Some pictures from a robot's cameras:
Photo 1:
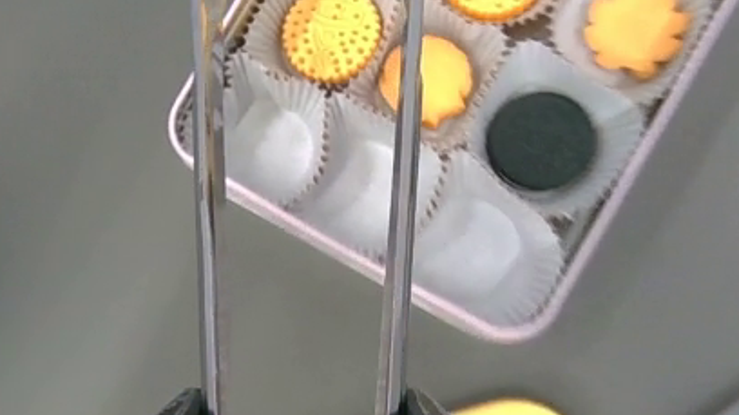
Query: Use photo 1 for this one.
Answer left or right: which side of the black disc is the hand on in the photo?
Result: Left
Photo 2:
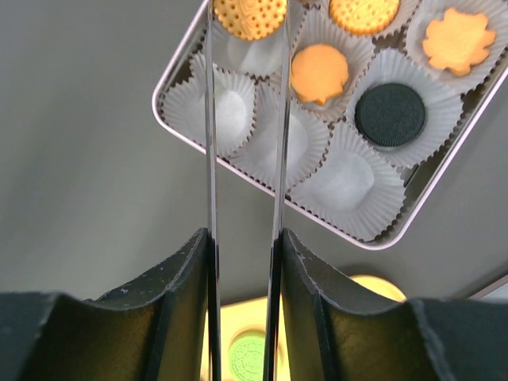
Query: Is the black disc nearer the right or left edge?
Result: Right
